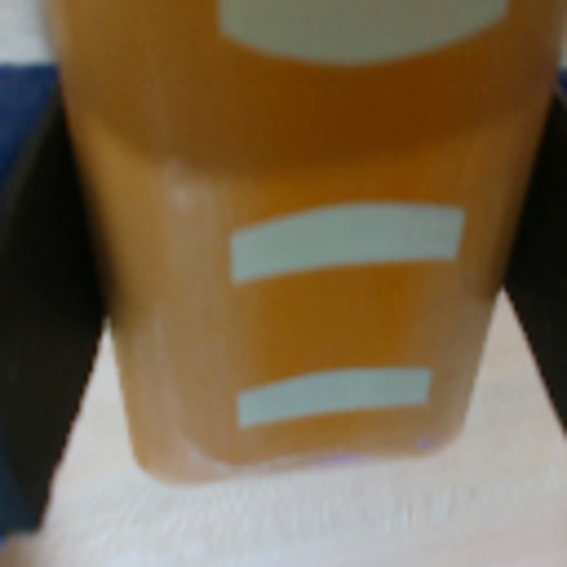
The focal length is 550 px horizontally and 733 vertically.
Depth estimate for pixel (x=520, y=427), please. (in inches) 5.0
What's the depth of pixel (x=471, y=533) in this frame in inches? 5.8
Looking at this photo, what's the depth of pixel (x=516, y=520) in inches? 5.7
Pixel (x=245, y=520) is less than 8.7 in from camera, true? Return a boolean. true
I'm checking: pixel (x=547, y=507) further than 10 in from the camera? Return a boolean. false
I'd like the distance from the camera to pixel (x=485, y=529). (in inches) 5.8
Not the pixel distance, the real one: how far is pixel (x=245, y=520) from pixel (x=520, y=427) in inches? 2.6
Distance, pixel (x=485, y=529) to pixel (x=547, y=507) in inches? 0.6
